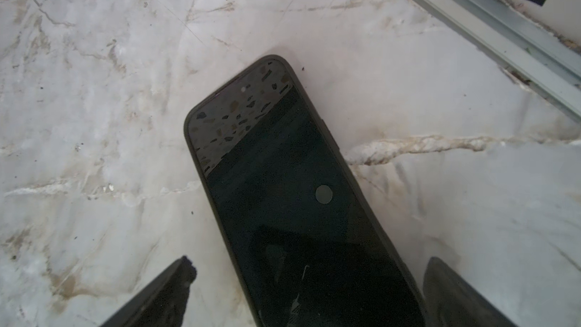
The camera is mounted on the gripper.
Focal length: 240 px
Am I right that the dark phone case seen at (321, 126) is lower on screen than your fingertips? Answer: Nope.
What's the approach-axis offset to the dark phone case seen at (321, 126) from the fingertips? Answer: ~2.0 in.
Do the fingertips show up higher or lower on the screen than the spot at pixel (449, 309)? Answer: Higher.
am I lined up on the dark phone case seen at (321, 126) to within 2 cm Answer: Nope.
